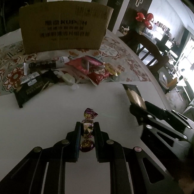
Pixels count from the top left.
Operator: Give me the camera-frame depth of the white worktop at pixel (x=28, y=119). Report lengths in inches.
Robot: Close to 4.5 in.
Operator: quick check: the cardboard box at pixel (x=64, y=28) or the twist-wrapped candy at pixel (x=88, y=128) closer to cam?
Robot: The twist-wrapped candy is closest.
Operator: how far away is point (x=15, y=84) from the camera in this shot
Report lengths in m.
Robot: Close to 0.134 m.
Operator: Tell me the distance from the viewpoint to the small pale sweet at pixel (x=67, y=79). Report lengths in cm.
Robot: 16.2 cm, roughly.
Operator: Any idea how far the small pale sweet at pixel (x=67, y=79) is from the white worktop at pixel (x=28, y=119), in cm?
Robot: 10.0 cm or so.
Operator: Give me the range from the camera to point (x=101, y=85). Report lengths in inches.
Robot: Around 7.4 in.
